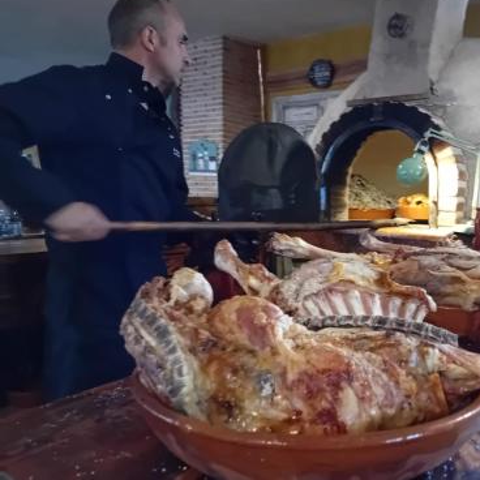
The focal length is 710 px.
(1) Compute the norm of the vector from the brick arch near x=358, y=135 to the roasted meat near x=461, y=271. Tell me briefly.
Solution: Approximately 2.34 m.
